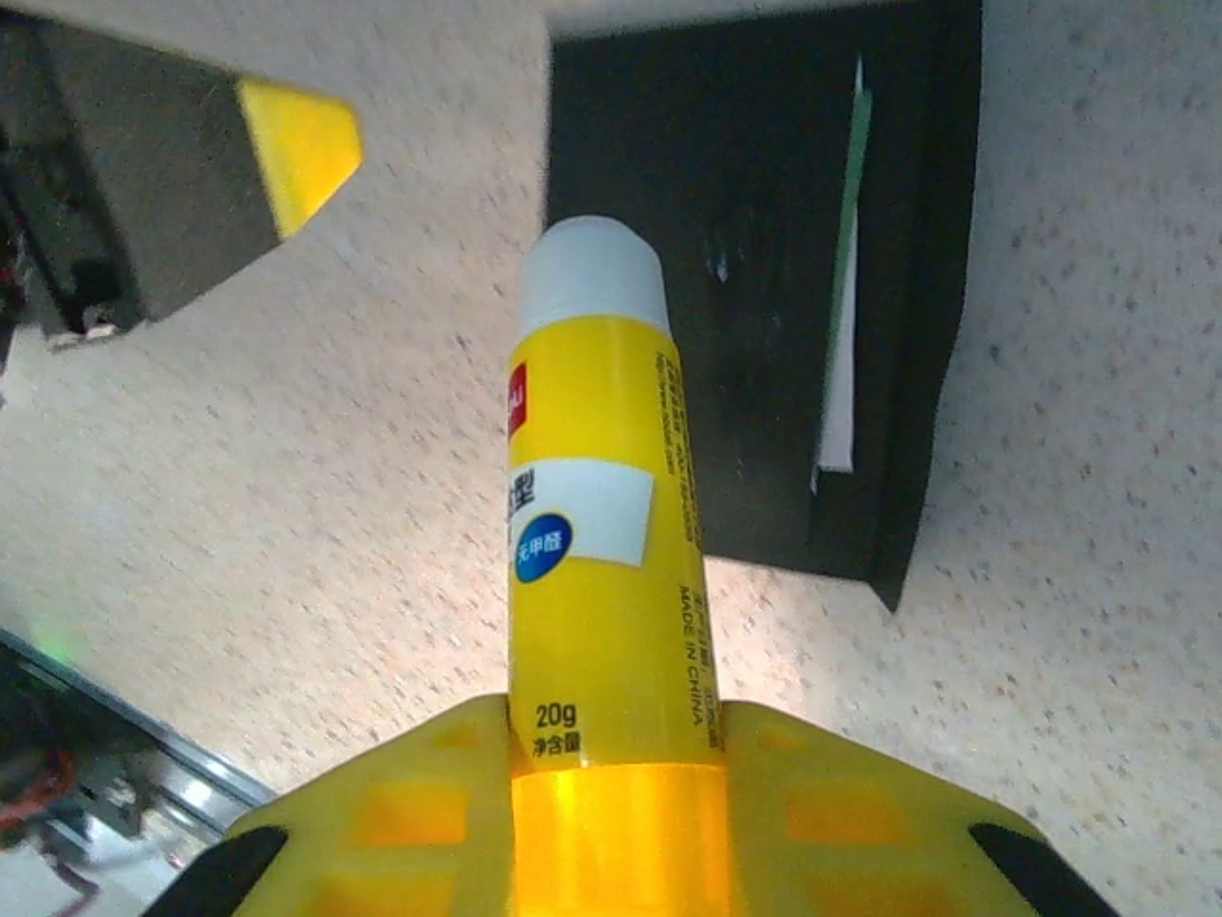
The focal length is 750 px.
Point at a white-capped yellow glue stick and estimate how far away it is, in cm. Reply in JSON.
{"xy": [613, 679], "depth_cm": 7.7}
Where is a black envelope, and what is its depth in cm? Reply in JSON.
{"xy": [701, 134], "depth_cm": 24.3}
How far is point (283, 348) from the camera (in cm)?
33.8
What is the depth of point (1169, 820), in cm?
21.6
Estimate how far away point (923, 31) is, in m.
0.211
